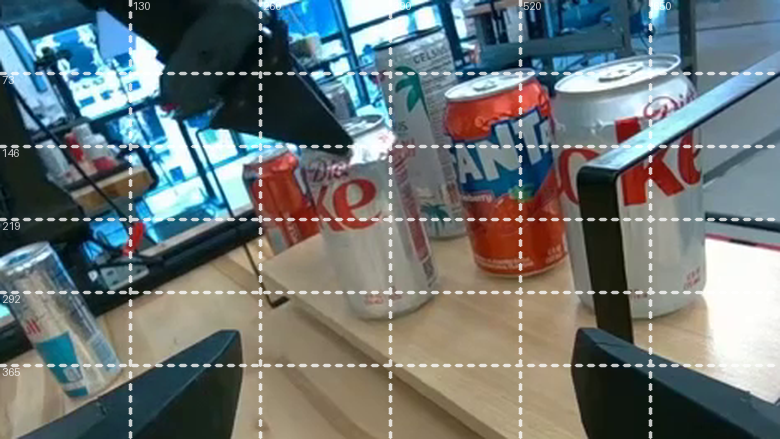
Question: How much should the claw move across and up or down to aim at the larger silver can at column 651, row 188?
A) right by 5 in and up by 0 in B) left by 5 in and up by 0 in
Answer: A

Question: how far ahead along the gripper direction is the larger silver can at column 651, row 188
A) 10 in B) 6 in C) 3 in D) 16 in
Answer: B

